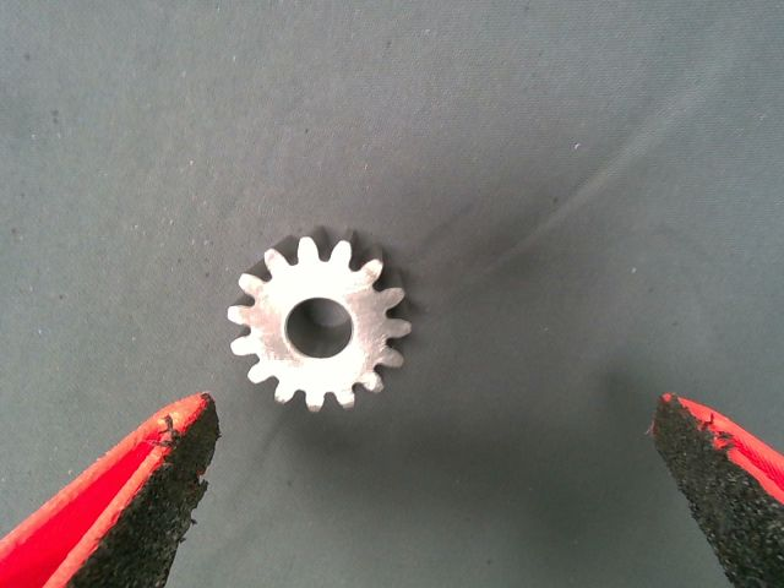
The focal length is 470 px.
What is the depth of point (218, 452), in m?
0.141
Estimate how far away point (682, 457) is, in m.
0.089
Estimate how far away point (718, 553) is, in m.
0.080
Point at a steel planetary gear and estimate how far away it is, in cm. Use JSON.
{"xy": [314, 278], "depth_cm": 11.1}
